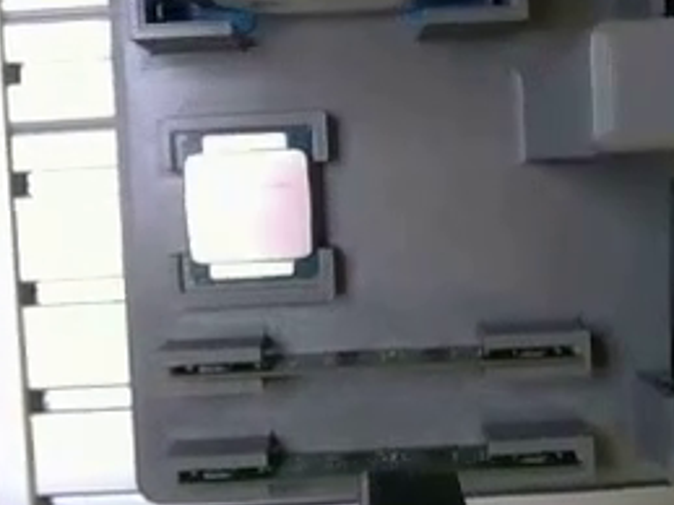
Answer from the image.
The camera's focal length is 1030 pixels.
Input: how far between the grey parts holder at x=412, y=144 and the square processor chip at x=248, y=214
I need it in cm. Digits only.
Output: 6.3
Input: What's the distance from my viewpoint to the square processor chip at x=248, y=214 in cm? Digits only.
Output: 34.9
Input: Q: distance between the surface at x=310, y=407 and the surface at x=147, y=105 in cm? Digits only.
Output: 12.2
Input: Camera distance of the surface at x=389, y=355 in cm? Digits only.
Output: 36.3
